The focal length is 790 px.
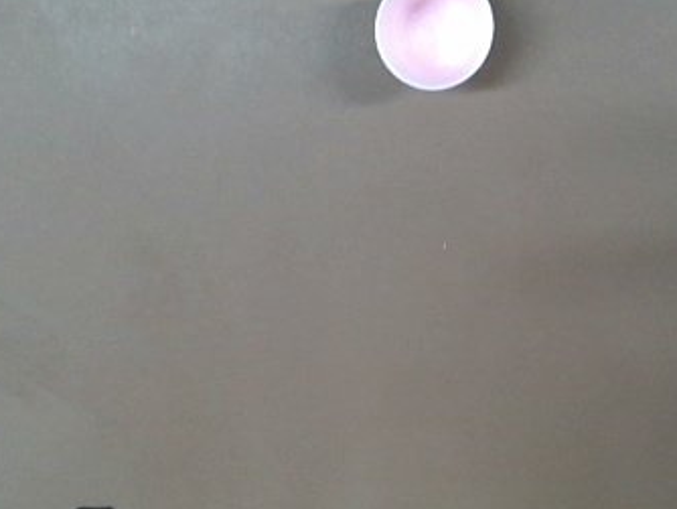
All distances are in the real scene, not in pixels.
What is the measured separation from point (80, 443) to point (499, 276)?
40.3cm

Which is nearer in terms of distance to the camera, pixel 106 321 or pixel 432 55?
pixel 432 55

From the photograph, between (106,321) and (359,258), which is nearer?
(359,258)

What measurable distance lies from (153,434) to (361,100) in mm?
348

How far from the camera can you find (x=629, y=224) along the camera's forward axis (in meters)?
0.606

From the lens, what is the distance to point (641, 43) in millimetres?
571

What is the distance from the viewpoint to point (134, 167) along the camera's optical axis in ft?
2.120

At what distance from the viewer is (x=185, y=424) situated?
27.67 inches

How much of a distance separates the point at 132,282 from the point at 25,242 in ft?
0.312

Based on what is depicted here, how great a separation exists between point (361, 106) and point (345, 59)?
0.037 m

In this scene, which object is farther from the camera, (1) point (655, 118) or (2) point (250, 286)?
(2) point (250, 286)

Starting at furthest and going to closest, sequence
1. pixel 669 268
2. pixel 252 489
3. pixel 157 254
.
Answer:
pixel 252 489 → pixel 157 254 → pixel 669 268

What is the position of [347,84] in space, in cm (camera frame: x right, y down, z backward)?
(0.8, -13.1, -60.8)

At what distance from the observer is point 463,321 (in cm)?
64.5

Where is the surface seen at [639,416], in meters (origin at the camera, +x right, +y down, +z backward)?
(0.256, 0.138, -0.646)

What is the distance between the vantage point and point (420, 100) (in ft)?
1.980

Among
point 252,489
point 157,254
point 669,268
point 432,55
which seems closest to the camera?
point 432,55

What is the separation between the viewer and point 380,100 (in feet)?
1.993

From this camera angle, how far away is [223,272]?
0.660 meters

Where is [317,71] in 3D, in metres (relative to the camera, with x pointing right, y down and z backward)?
(-0.015, -0.140, -0.608)

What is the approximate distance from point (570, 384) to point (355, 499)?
217 mm

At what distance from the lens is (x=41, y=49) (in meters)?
0.631

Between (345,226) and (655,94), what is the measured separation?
0.260 metres
